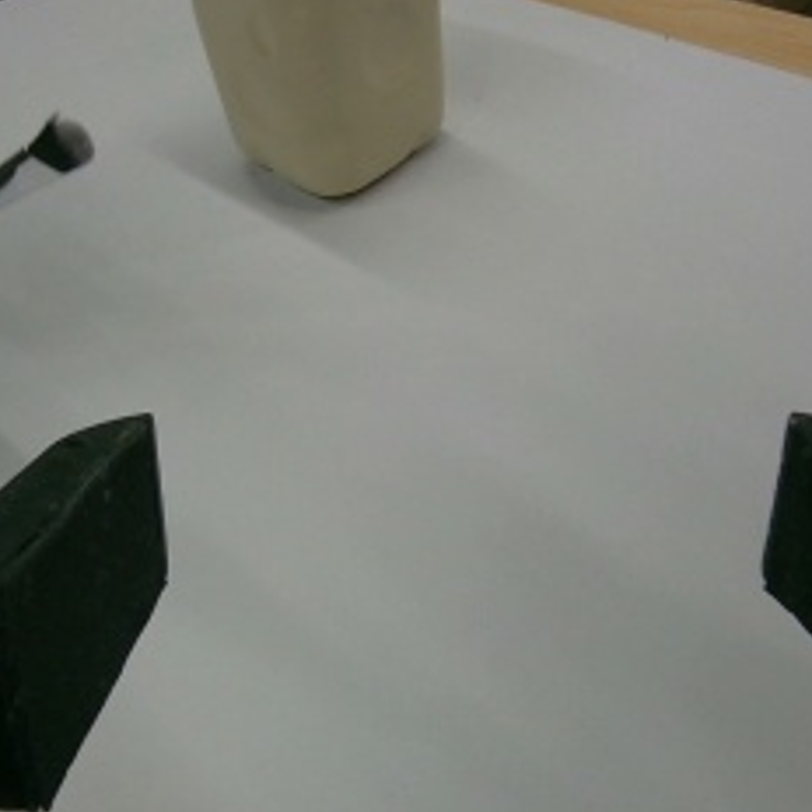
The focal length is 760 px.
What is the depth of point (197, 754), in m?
0.197
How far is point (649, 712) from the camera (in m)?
0.192
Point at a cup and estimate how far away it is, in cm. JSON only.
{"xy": [323, 82], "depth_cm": 28.4}
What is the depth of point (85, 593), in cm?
7.5
